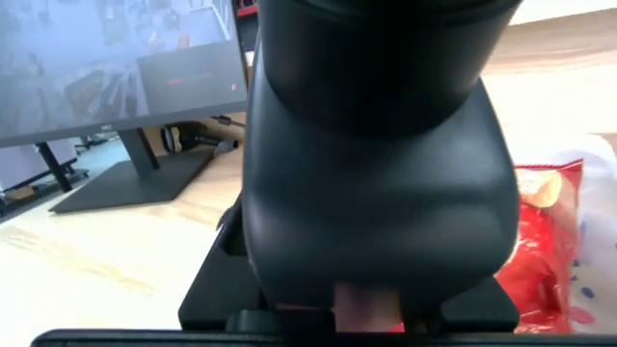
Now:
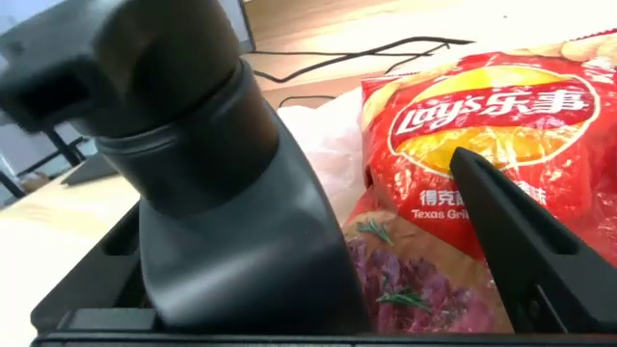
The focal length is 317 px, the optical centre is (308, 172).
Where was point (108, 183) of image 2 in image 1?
[103, 215]
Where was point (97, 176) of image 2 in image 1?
[93, 206]
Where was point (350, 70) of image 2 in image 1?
hidden
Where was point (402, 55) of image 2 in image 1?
hidden
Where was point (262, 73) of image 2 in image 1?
hidden
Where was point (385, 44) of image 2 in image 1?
hidden
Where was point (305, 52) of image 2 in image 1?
hidden
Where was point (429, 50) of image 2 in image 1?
hidden
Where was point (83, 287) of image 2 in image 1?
on the gripper
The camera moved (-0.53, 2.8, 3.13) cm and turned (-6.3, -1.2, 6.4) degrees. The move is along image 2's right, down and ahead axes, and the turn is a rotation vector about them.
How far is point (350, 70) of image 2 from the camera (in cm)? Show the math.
Match in image 1: hidden, so can't triangulate
Depth: about 47.0 cm
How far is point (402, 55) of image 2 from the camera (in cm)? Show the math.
Match in image 1: hidden, so can't triangulate
Depth: about 43.3 cm
